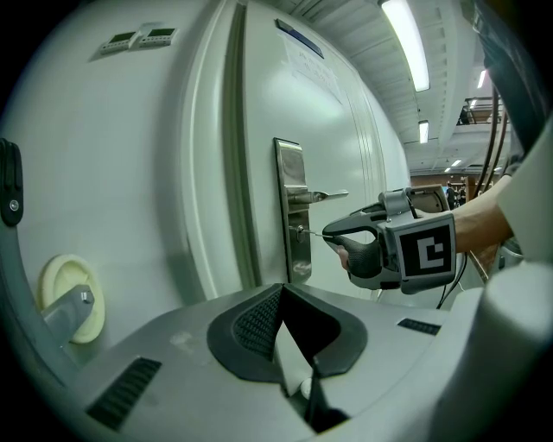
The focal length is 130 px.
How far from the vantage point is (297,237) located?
26.8 centimetres

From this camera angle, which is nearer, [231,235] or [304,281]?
[231,235]

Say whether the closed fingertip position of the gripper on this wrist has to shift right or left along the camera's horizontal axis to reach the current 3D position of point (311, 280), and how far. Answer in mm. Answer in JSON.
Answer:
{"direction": "right", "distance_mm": 76}

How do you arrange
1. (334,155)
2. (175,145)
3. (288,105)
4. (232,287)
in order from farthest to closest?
(334,155) → (288,105) → (232,287) → (175,145)

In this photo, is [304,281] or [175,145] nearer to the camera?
[175,145]

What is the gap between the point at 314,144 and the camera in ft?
0.998

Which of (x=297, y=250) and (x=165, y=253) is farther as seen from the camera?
(x=297, y=250)

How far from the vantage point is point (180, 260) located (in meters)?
0.176

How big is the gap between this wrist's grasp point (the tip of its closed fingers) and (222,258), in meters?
0.141

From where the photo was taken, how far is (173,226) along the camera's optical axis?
16.8 centimetres

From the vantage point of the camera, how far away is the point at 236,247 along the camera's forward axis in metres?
0.217

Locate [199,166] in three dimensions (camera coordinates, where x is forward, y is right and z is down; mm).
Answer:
(176, -125, -84)

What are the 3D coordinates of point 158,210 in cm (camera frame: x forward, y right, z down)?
(15.7, -18.4, -1.6)

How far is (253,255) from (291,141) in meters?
0.250

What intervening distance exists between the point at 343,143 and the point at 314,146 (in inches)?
7.49

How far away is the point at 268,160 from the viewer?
0.228 m

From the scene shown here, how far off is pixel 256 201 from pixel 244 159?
2.98 inches

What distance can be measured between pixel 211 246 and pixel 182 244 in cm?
4.6

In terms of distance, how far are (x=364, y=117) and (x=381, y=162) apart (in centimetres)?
31.7

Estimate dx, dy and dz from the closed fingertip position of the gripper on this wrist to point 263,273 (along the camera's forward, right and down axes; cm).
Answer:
(12.5, -3.7, 4.7)

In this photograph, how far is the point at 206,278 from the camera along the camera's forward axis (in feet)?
0.621

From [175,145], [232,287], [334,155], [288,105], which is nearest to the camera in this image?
[175,145]

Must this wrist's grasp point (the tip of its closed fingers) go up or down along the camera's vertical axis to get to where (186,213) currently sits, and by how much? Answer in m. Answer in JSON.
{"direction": "up", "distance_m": 0.063}

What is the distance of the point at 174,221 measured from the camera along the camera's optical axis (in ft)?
0.553

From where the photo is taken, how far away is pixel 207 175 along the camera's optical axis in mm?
185

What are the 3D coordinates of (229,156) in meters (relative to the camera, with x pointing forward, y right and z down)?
(0.201, -0.085, -0.108)

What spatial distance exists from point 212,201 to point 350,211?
435 millimetres
